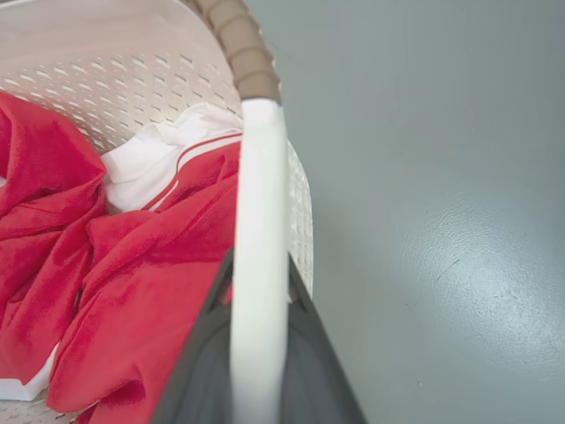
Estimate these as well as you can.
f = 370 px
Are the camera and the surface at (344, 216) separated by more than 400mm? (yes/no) no
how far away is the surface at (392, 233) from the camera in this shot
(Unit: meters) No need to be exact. It's 0.26m away.
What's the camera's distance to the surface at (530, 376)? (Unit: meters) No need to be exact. Estimated at 0.23m.
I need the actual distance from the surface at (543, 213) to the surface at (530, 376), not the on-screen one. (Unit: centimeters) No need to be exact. About 10cm, straight-line.
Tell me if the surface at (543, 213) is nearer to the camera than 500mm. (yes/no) yes
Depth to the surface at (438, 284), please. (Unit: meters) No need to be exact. Around 0.25m.
